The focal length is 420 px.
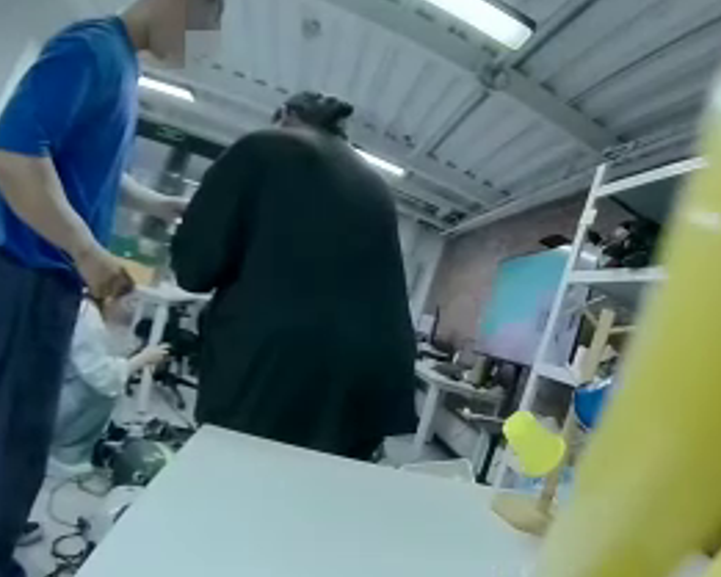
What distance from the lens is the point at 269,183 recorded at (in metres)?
0.873

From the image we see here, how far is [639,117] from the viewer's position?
2.365m

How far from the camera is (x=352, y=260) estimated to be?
89.2 centimetres

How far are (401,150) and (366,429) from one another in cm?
406.9

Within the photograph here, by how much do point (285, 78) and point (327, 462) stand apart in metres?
4.204

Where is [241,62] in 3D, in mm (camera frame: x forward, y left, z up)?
(4043, 1199, 2118)

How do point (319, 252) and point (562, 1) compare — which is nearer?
point (319, 252)

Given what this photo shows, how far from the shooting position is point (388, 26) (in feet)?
8.248

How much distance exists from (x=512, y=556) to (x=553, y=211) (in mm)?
3483

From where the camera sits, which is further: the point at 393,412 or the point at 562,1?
the point at 562,1

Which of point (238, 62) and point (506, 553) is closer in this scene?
point (506, 553)

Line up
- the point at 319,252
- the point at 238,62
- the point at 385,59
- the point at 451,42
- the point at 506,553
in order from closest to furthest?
the point at 506,553 < the point at 319,252 < the point at 451,42 < the point at 385,59 < the point at 238,62

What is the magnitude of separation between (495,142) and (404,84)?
948 mm

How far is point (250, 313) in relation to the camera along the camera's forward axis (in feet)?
2.751

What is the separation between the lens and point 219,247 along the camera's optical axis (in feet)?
2.820

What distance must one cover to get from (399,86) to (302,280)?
317.4cm

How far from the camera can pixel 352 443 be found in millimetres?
832

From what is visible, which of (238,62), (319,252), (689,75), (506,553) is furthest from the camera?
(238,62)

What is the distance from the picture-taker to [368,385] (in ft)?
2.770

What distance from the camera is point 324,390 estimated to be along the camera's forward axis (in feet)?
2.682

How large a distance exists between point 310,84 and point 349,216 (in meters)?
3.628

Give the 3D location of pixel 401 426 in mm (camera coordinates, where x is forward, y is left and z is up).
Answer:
(897, -81, -302)

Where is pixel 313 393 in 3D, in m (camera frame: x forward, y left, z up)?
(0.814, 0.095, -0.197)
